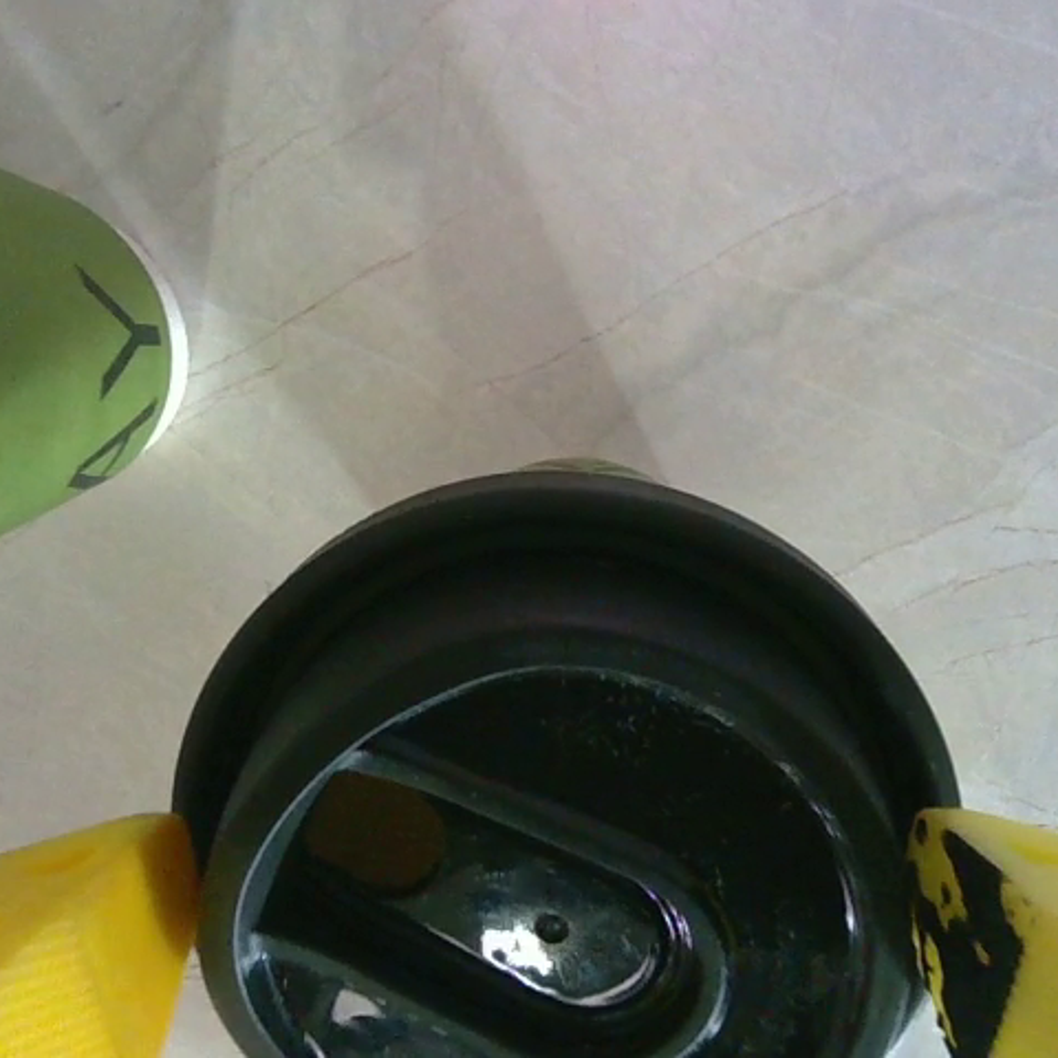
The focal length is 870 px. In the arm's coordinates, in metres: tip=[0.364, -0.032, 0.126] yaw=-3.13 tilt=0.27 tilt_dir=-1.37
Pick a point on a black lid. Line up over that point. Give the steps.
Black lid: at (567, 774)
Going straight down, the gripper lands at: (548, 855)
Gap right in the image ≈ 0.002 m
Gap up in the image ≈ 0.012 m
Image right, in the arm's axes = (cos(yaw), sin(yaw)) = (cos(-3.13), sin(-3.13)) = (-1.000, -0.012)
Image up, in the arm's axes = (-sin(yaw), cos(yaw)) = (0.012, -1.000)
Move = gap right · image right + gap up · image up = 0.002 · (-1.000, -0.012) + 0.012 · (0.012, -1.000) = (-0.002, -0.012) m
New position = tip + move = (0.364, -0.032) + (-0.002, -0.012) = (0.362, -0.044) m
Length of the move = √((-0.002)² + (-0.012)²) = 0.012 m
Lined up already (within 0.02 m)? 0.012 < 0.02, so yes
